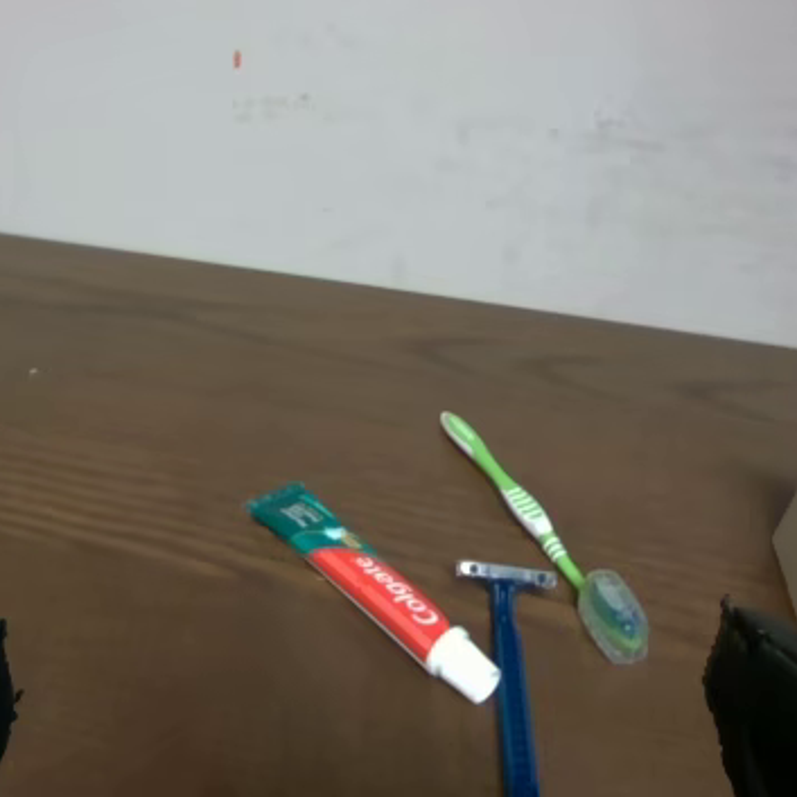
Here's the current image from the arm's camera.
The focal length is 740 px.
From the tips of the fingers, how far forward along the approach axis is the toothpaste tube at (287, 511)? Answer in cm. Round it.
22cm.
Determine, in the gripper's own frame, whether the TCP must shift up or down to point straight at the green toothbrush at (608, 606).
Down.
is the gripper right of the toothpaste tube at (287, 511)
Yes.
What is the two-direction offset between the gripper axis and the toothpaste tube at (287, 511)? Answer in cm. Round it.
Left 3cm / down 13cm.
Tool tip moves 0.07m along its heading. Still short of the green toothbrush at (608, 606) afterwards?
Yes.
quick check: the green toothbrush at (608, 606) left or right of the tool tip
Right.
